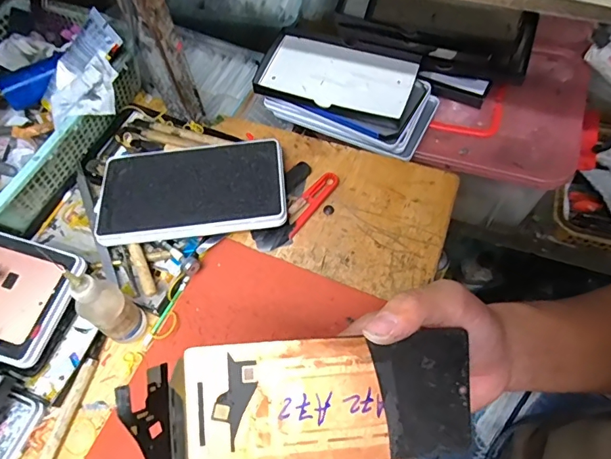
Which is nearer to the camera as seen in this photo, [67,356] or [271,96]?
[67,356]

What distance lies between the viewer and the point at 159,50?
1.392 feet

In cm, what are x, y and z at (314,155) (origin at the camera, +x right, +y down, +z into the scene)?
(1.0, -8.0, 49.7)

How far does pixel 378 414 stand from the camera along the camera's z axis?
0.25 m

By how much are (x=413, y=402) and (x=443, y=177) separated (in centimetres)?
27.7

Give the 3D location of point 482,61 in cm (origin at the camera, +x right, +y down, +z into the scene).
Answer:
(19.4, -18.4, 50.0)

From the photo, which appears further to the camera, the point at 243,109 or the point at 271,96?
the point at 243,109

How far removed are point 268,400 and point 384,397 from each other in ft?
0.21

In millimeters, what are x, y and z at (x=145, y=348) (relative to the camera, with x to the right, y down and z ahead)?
(-143, 106, 410)

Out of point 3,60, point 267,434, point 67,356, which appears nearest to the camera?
point 267,434

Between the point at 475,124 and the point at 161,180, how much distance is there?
357 mm

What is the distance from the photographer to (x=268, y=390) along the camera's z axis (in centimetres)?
24.6

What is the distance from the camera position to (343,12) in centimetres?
51.9

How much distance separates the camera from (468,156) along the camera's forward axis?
0.52 m

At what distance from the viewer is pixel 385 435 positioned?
25.5cm

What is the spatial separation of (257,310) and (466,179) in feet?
1.00

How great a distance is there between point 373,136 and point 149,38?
24.4 centimetres

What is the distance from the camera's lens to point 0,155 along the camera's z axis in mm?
462

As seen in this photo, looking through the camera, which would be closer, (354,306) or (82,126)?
(354,306)

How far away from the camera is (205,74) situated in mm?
679

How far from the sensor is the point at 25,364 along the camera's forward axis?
1.220ft

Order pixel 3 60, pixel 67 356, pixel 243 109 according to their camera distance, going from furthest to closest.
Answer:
pixel 243 109
pixel 3 60
pixel 67 356

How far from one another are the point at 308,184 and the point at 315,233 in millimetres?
58
